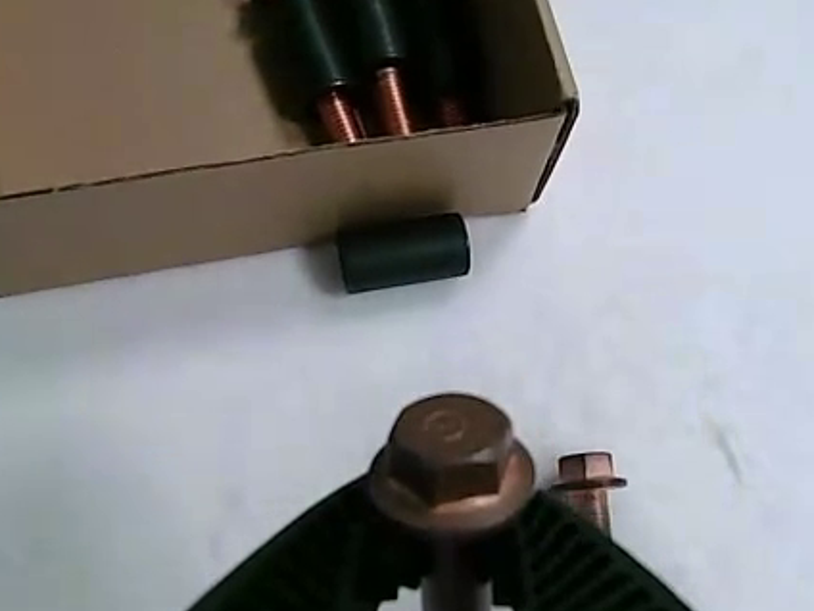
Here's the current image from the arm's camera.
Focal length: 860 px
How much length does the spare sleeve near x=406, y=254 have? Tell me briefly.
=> I make the spare sleeve near x=406, y=254 about 4.4 cm.
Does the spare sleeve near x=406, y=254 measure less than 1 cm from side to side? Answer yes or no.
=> No
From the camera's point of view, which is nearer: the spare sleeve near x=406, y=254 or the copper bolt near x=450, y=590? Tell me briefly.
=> The copper bolt, it seems.
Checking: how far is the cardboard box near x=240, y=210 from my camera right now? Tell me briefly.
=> It's 26.7 cm away.
